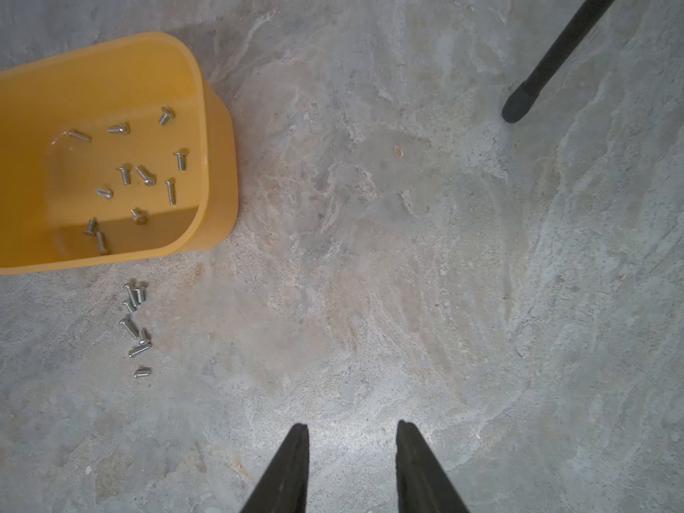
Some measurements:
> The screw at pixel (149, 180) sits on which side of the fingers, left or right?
left
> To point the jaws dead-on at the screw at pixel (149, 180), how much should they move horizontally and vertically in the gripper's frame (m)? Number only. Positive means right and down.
[-0.211, -0.034]
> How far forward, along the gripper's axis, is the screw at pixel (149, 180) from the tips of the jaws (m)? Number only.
0.239
